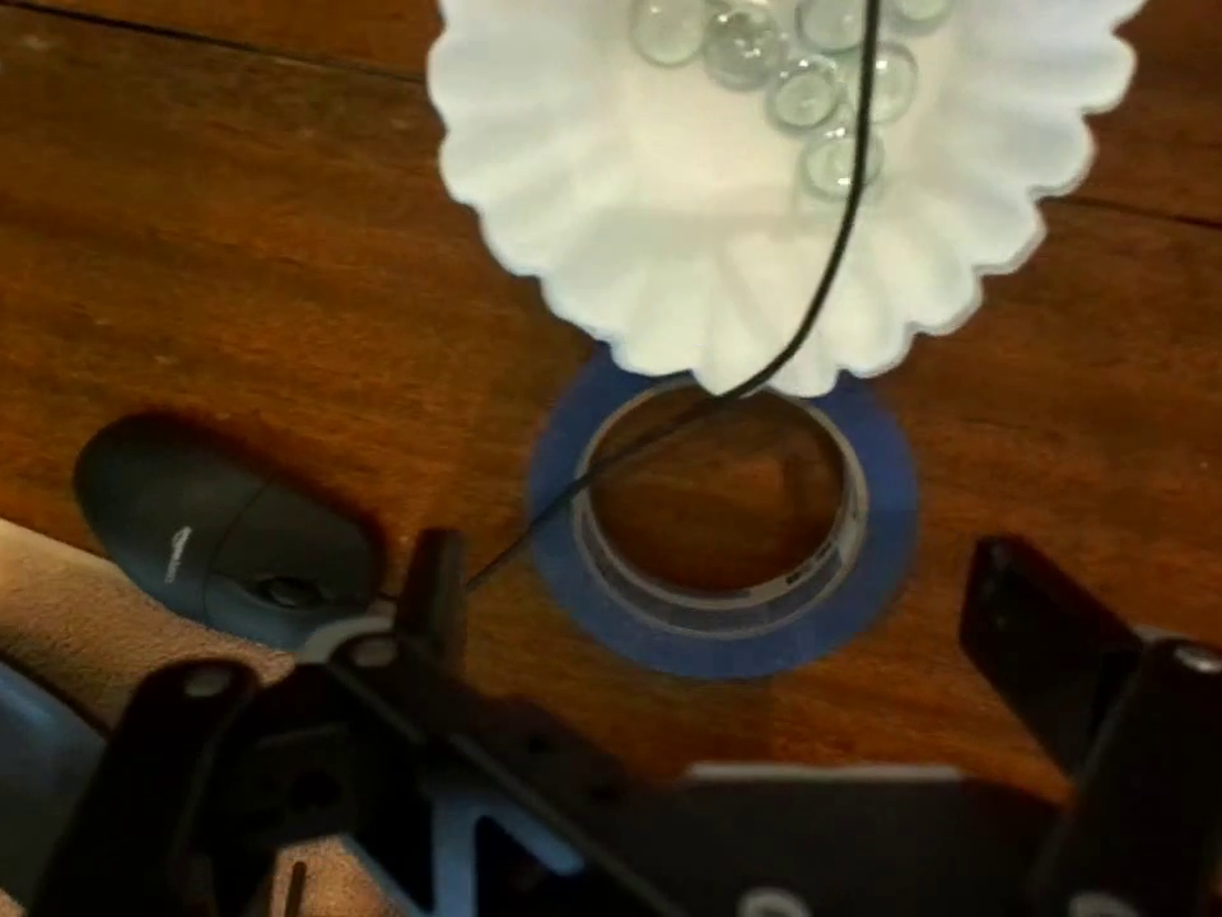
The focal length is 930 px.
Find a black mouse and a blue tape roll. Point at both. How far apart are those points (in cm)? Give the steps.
Black mouse: at (255, 562), depth ≈ 29.2 cm
Blue tape roll: at (752, 632), depth ≈ 27.4 cm
Offset in the image plane ≈ 15.2 cm
Depth offset = 29.2 - 27.4 = 1.8 cm
Straight-line distance = √(offset in the image plane² + depth offset²) = √(15.2² + 1.8²) = 15.3 cm
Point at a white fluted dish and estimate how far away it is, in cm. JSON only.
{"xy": [616, 163], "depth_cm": 24.9}
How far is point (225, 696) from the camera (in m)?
0.10
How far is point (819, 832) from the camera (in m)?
0.09
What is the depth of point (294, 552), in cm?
29.3
